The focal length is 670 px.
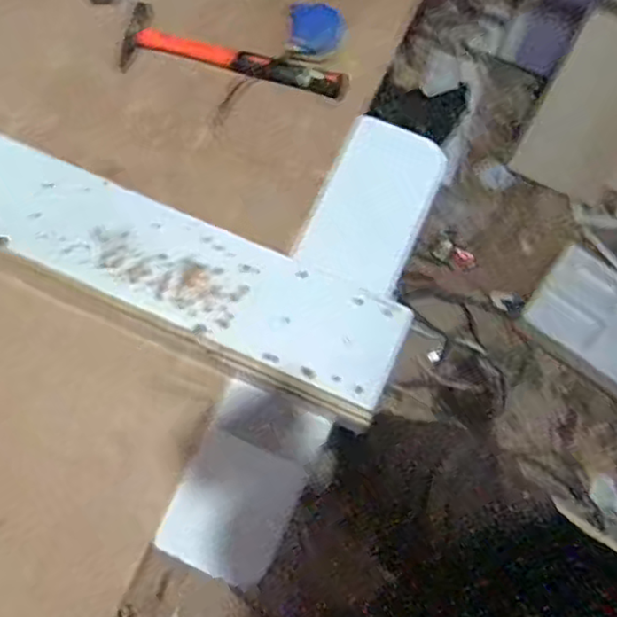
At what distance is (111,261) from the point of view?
0.714 metres

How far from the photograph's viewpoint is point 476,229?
5.239ft

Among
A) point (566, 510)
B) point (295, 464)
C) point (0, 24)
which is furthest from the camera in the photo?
point (566, 510)

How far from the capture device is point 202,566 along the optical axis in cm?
65.9

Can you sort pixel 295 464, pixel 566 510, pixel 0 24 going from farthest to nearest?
1. pixel 566 510
2. pixel 0 24
3. pixel 295 464

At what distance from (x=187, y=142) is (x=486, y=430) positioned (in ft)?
3.293

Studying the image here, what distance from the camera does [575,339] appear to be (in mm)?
1450

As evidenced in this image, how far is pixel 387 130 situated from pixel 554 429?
0.938 meters

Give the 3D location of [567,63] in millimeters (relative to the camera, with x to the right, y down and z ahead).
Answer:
(610, -577, 1600)

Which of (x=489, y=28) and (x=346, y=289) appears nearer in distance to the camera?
(x=346, y=289)

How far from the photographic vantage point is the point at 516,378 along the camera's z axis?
1.499 meters

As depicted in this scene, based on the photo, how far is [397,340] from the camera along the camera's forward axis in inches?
27.75

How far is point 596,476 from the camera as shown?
4.699ft

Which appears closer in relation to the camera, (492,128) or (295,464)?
(295,464)

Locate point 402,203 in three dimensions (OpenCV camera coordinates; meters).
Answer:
(0.106, -0.119, 0.763)

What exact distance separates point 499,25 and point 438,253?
59.8cm

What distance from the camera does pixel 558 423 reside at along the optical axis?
1470mm

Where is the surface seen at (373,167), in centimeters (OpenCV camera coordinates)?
(7.5, -16.2, 77.4)

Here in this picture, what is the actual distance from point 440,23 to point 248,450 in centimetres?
144.4

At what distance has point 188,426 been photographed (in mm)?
690

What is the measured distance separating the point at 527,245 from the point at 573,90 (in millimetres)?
391

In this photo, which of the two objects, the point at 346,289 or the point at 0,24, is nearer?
the point at 346,289

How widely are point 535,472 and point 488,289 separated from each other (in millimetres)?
427
